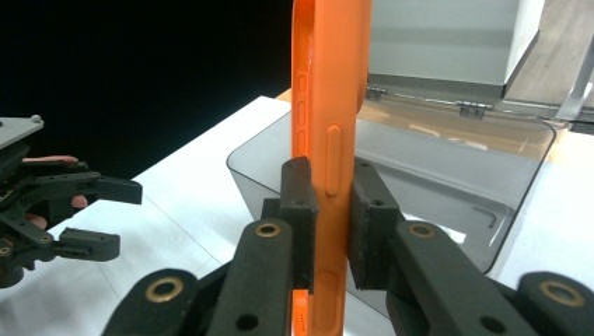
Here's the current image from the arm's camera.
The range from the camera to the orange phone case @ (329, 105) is 81 mm.
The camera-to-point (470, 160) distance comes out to 355 mm.
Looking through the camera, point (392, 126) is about 443 mm away.
